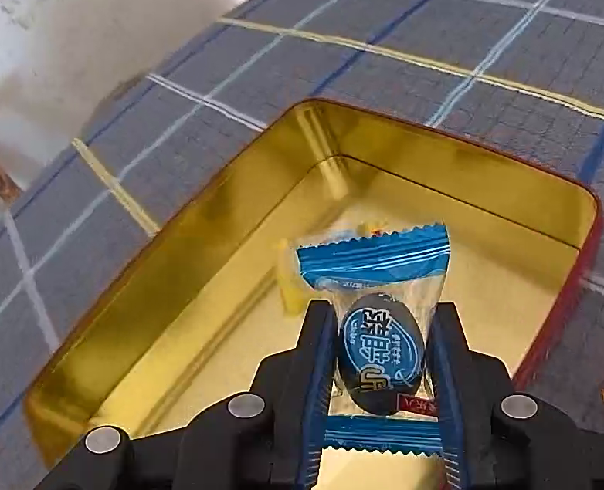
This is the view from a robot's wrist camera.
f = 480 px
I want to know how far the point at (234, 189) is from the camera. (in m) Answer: The depth is 0.256 m.
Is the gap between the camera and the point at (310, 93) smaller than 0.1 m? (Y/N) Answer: N.
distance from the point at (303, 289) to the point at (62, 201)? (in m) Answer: Estimated: 0.287 m.
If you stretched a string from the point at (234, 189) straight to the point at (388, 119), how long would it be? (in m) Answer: Looks like 0.090 m.
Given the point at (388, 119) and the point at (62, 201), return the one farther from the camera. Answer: The point at (62, 201) is farther.
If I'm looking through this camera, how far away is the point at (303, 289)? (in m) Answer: Close to 0.225 m.
